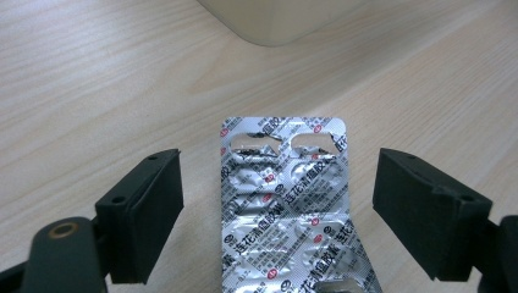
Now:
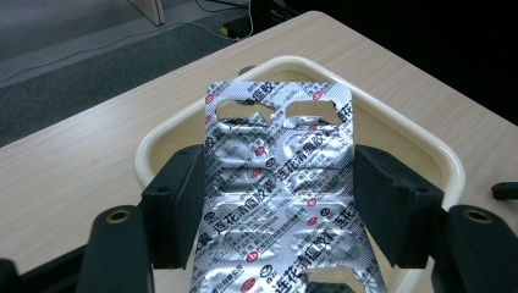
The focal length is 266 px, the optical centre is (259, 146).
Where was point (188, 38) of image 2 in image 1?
out of view
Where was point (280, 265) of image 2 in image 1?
moved
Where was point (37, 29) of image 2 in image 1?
out of view
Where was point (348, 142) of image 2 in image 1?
moved
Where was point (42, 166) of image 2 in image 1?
out of view
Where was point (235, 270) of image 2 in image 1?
moved
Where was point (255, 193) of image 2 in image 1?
moved
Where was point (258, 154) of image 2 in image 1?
moved
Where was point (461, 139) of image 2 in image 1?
out of view
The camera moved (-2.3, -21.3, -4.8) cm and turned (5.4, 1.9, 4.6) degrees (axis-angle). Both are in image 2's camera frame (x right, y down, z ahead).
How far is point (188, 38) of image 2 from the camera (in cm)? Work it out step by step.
In image 1: out of view, so can't triangulate
Estimated depth: about 152.5 cm
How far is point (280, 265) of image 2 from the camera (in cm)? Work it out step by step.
In image 1: it moved, so can't triangulate
Estimated depth: about 7.5 cm
